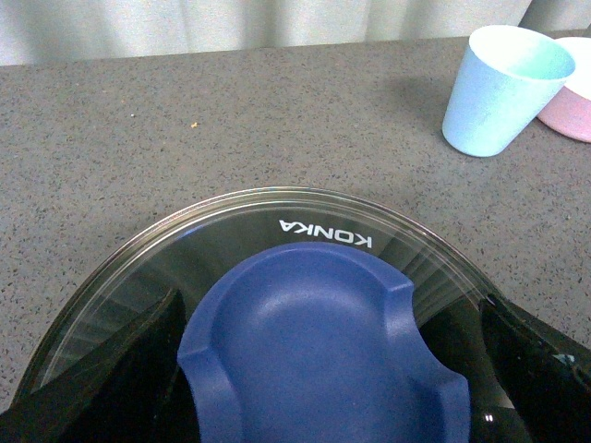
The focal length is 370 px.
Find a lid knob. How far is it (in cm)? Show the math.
Location: (319, 351)
Endpoints: (181, 342), (424, 342)
Span in the image = 424 - 181 = 243 px
True span: about 5.2 cm
Depth = focal length * true span / span in the image = 370 * 5.2 / 243 = 7.9 cm
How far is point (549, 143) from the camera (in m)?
0.335
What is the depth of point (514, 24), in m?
0.478
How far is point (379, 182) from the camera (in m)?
0.289
